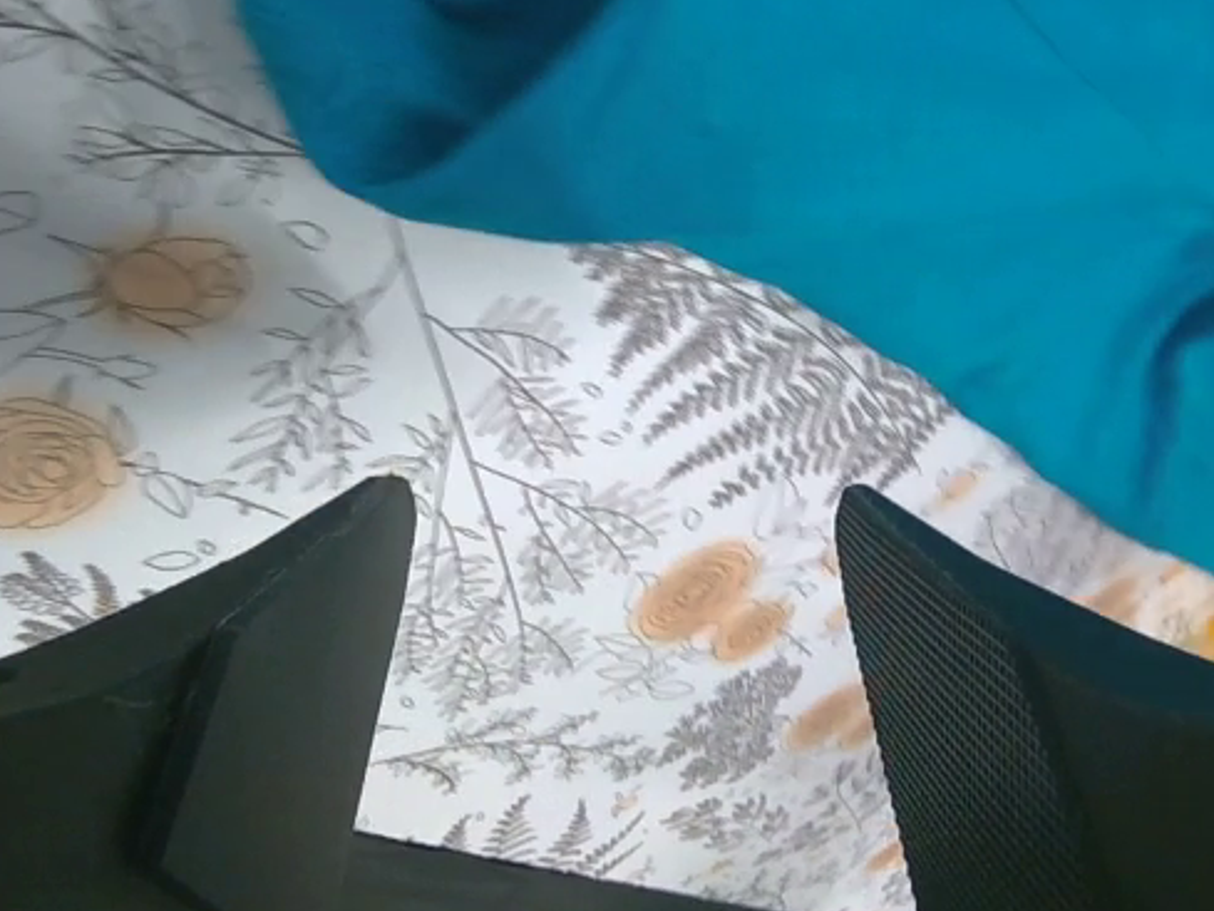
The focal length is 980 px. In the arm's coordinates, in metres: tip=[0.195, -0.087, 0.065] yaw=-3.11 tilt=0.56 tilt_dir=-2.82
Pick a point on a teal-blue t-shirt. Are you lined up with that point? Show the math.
Teal-blue t-shirt: at (1043, 78)
Where the gripper would land: (485, 339)
Offset right in the image: about 0.121 m
Offset up in the image: about 0.029 m
Image right, in the arm's axes = (cos(yaw), sin(yaw)) = (cos(-3.11), sin(-3.11)) = (-1.000, -0.032)
Image up, in the arm's axes = (-sin(yaw), cos(yaw)) = (0.032, -1.000)
Move = offset right * image right + offset up * image up = 0.121 * (-1.000, -0.032) + 0.029 * (0.032, -1.000) = (-0.120, -0.033) m
New position = tip + move = (0.195, -0.087) + (-0.120, -0.033) = (0.075, -0.120) m
Distance to move = sqrt((-0.120)^2 + (-0.033)^2) = 0.124 m
Lined up (within 0.02 m)? 0.124 >= 0.02, so no
